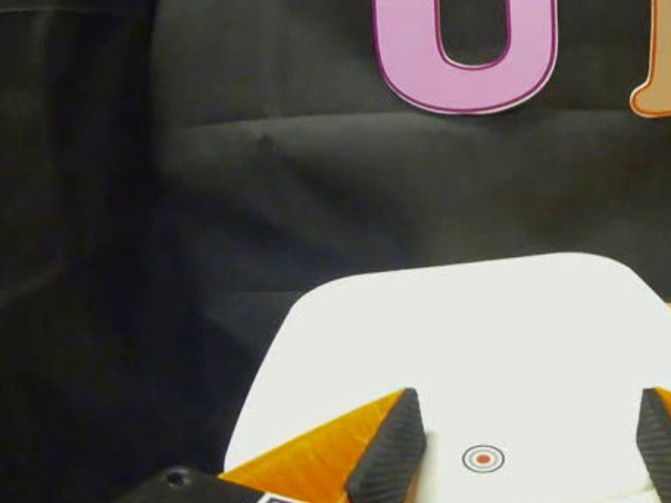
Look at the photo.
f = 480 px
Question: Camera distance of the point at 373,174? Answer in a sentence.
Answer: The z-distance from the camera to the point at 373,174 is 72.9 cm.

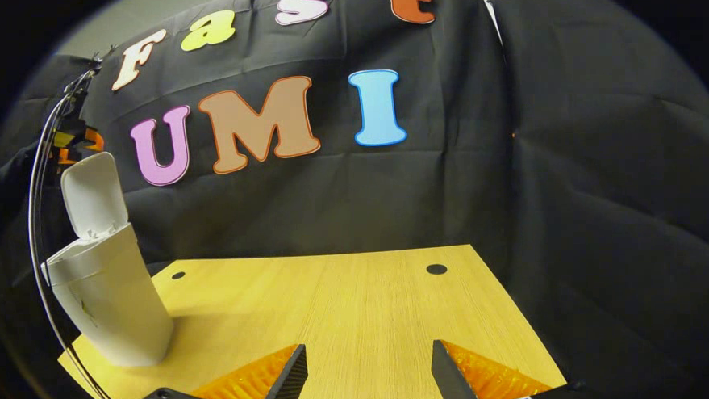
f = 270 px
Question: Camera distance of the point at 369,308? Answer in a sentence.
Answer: The z-distance from the camera to the point at 369,308 is 48.7 cm.

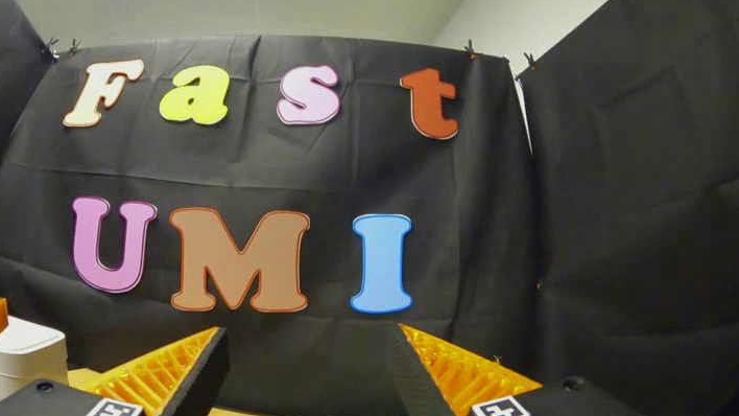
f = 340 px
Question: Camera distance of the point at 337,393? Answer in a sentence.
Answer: The z-distance from the camera to the point at 337,393 is 77.0 cm.

